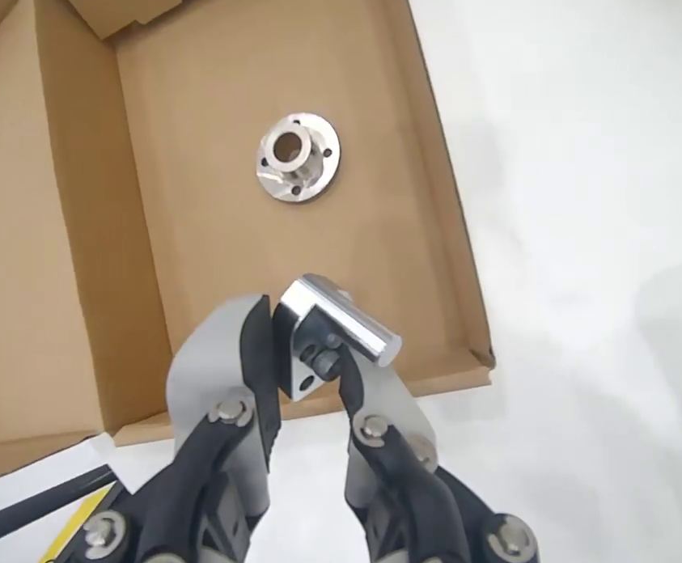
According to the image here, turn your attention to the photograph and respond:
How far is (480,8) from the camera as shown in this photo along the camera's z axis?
25.3 centimetres

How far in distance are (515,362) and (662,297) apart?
80mm

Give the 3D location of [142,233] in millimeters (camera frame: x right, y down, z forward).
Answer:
(-143, -36, 270)

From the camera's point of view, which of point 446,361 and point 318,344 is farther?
point 446,361

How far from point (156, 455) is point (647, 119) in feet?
1.219

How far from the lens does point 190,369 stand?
88 millimetres

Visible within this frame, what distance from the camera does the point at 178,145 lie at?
27.7cm

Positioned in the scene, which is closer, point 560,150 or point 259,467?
point 259,467

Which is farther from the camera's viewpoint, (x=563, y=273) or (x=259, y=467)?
(x=563, y=273)

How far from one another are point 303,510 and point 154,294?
18.4 centimetres

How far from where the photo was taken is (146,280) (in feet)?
0.858

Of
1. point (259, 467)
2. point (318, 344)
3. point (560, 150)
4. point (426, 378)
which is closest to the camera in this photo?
point (259, 467)

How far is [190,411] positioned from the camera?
86 mm

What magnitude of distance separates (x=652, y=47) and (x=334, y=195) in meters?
0.190

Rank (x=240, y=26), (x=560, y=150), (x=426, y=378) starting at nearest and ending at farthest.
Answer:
(x=426, y=378), (x=560, y=150), (x=240, y=26)

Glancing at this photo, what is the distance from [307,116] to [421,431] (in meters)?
0.215

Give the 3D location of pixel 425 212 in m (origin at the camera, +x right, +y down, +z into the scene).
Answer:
(0.048, -0.039, 0.238)

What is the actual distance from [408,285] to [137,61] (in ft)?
0.862

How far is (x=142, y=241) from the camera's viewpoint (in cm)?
26.8

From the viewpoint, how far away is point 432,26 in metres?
0.257

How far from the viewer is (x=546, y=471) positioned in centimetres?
21.7

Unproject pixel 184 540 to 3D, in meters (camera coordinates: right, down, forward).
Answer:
(-0.027, 0.045, 0.058)

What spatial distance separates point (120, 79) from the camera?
0.290 meters
